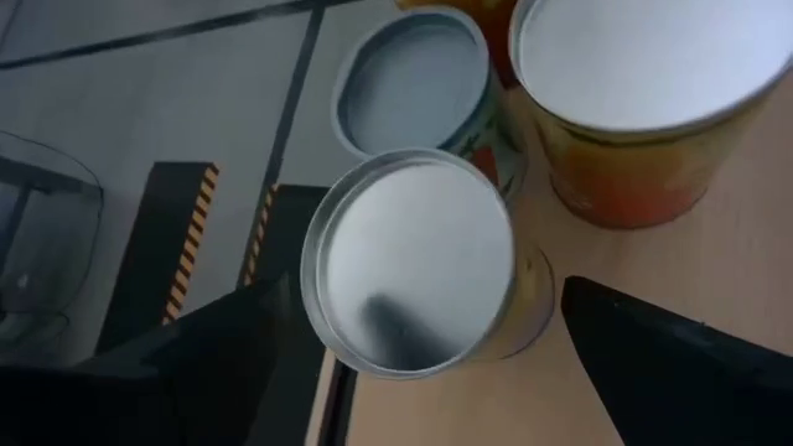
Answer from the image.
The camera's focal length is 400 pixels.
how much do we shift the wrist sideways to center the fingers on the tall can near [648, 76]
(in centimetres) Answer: right 4.8 cm
